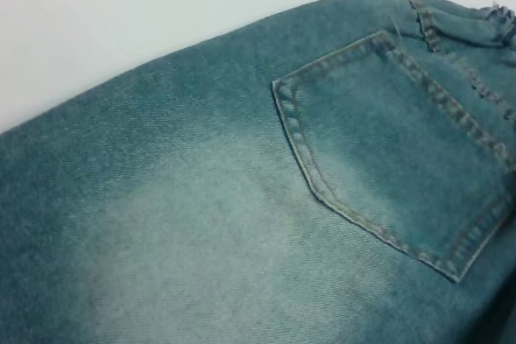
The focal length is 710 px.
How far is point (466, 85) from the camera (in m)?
0.390
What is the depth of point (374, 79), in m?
0.353
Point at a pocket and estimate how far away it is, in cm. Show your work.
Pixel: (388, 148)
Edges: (302, 68), (485, 244)
Apparent size = √((485 - 302)² + (244 - 68)²) = 254 px
True size ≈ 11.5 cm
Depth = focal length · true size / apparent size = 710 · 11.5 / 254 = 32.1 cm
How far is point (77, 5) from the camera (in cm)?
29.7
